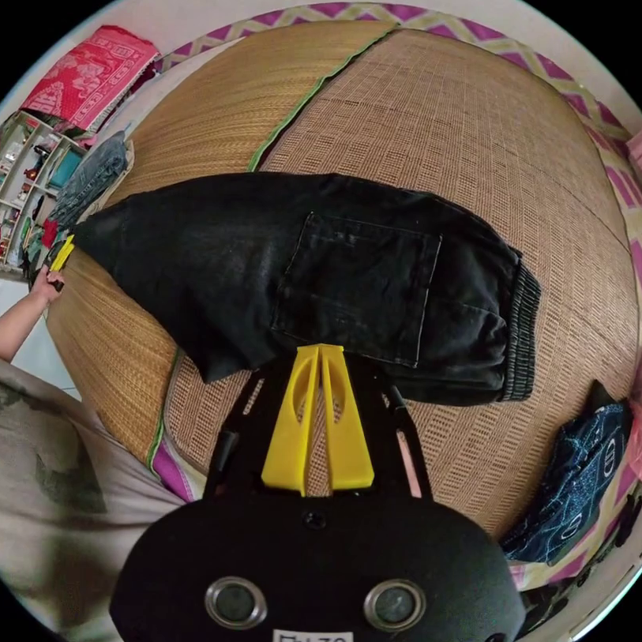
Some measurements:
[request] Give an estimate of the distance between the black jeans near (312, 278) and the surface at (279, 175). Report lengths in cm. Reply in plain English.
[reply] 16.3 cm
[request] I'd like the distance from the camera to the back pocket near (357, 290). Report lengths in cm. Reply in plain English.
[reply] Roughly 23.0 cm.
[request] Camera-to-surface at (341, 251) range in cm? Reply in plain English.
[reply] Approximately 24.3 cm.
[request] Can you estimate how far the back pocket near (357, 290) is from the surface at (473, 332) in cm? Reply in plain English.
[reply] Around 12.3 cm.
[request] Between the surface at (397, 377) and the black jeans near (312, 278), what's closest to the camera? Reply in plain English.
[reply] the surface at (397, 377)
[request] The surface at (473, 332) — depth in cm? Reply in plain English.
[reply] About 18.2 cm from the camera.
